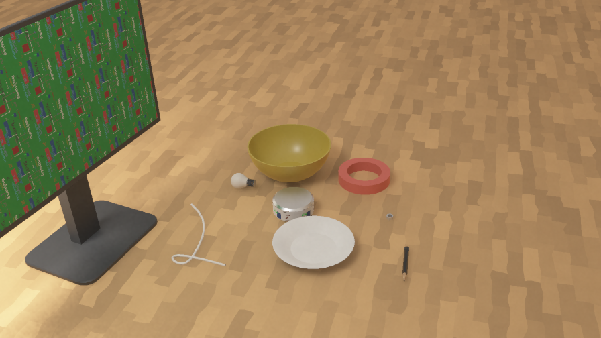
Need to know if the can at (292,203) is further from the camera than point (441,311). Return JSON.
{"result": true}

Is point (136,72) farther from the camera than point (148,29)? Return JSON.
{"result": false}

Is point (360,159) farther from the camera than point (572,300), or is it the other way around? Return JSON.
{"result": "point (360,159)"}

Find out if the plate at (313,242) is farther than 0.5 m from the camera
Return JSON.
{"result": true}

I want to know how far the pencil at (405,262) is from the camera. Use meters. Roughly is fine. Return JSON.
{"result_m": 1.12}

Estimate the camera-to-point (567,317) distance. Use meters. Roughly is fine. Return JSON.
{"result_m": 1.00}

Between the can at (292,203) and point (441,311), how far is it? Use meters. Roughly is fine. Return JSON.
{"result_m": 0.37}

